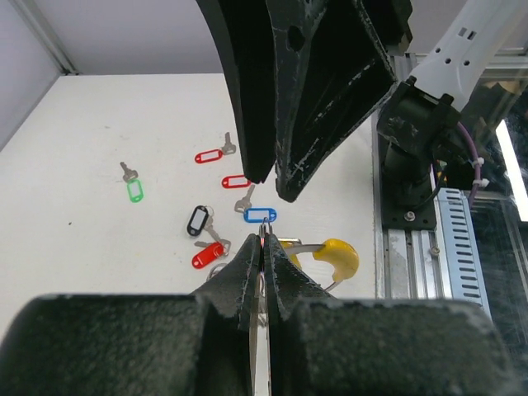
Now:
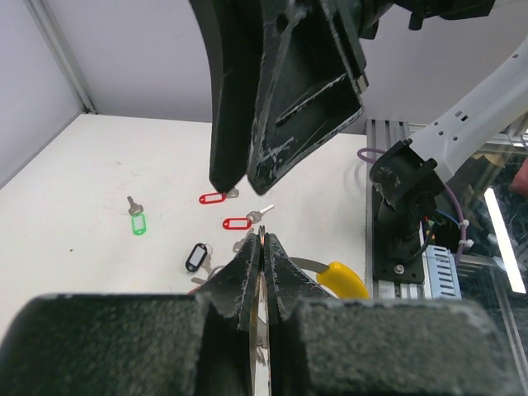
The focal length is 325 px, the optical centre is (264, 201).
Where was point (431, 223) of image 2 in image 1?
[443, 164]
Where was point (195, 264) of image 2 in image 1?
[197, 227]
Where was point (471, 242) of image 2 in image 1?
[486, 181]
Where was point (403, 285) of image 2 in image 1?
[414, 233]
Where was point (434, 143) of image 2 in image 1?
[444, 75]
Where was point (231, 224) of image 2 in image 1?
[230, 183]
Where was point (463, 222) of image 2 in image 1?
[477, 160]
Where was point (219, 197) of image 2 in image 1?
[216, 154]
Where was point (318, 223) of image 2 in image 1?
[322, 173]
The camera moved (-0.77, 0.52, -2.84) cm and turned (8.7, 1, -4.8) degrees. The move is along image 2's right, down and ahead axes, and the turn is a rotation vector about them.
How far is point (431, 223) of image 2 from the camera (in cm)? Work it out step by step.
In image 1: (443, 164)
Lens distortion: small
Corrected for the turn = (443, 164) rotated by (-8.7, -1, 4.8) degrees = (436, 228)
Disparity in x = 436 - 431 = 5 px, too small to triangulate
Depth by eye ≈ 53.0 cm
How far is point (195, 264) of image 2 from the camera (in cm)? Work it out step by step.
In image 1: (197, 227)
Lens distortion: small
Corrected for the turn = (197, 227) rotated by (-8.7, -1, 4.8) degrees = (185, 272)
Disparity in x = 185 - 195 = -10 px
Pixels from centre = 185 - 264 = -79 px
Depth = (focal length × move right - pixels from centre × move ahead) / disparity = (325 × (-0.77) - (-79) × (-2.84)) / (-10) = (-250.25 - 224.36) / (-10) = -474.61 / (-10) = 47.5 cm
